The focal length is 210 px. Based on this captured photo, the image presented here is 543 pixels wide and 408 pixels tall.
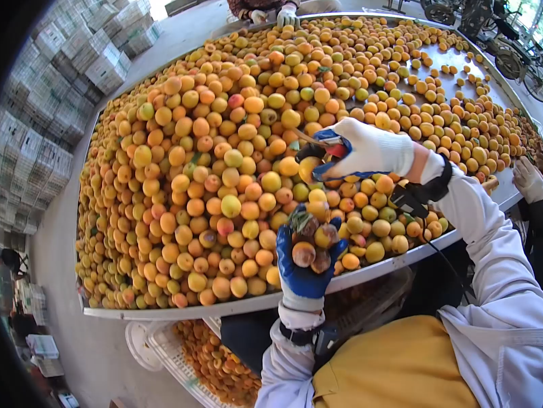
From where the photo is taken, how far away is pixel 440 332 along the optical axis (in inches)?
6.98

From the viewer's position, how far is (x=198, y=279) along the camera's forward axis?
0.415 metres

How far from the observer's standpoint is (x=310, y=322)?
0.956 feet

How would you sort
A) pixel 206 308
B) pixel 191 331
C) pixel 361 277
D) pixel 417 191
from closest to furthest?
pixel 417 191 < pixel 361 277 < pixel 206 308 < pixel 191 331

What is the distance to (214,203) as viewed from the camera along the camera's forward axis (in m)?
0.438

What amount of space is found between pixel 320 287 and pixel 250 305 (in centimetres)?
16.7

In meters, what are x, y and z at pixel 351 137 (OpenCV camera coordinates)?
(0.098, -0.084, 0.238)

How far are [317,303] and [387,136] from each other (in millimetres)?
280

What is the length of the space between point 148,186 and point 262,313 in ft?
1.253

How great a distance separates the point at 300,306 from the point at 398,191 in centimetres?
23.5

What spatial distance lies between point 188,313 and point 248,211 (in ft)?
0.944

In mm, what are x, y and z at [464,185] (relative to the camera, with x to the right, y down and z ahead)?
(267, -27, 196)

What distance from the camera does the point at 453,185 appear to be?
0.205 meters

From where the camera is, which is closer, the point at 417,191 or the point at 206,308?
the point at 417,191

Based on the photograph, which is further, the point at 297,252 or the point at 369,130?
the point at 297,252

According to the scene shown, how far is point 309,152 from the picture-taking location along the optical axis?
0.927ft

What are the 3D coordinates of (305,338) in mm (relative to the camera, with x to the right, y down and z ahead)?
(51, 231, 301)

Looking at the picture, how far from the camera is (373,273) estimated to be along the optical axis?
361 millimetres

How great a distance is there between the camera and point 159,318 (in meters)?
0.428

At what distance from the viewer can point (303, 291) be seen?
1.026 ft

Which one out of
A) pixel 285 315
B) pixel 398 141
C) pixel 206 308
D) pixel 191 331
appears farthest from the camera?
pixel 191 331

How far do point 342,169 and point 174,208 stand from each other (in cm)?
38.9

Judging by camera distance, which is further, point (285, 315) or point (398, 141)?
point (285, 315)
